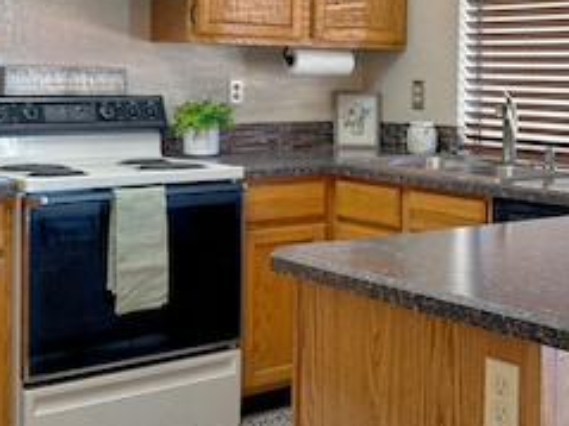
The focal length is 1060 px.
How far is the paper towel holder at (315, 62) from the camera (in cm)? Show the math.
Edge pixels: (283, 60), (356, 63)
True size ≈ 30.6 cm
Apparent size = sqrt((356 - 283)^2 + (63 - 60)^2) = 73 px
Depth = focal length * true size / apparent size = 1060 * 30.6 / 73 = 444.3 cm
